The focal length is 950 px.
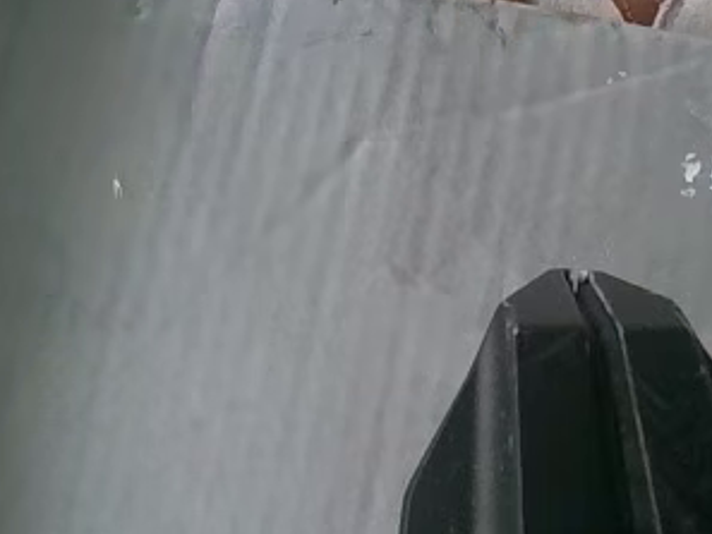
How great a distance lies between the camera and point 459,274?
0.119 m

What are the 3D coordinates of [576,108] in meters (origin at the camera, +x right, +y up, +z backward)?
(0.029, 0.021, -0.123)

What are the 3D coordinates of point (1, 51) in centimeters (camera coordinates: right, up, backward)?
(-4.6, 2.8, -13.2)

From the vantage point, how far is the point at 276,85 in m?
0.128

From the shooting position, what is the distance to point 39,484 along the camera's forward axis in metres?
0.122

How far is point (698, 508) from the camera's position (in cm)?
6.0

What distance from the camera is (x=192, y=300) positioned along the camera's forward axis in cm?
12.3

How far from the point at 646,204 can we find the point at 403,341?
3.6 cm

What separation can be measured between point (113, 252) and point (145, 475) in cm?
2.8

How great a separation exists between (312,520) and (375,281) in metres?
0.030

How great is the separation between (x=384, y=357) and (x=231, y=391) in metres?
0.019

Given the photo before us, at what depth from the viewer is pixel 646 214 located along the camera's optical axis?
121 millimetres

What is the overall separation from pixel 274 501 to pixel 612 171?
60 millimetres

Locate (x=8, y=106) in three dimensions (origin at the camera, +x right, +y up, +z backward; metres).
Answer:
(-0.045, 0.021, -0.131)

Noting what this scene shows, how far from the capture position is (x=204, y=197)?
0.414 feet

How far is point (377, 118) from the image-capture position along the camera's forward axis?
0.409 ft

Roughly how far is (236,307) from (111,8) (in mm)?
45

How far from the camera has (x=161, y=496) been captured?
4.68 inches
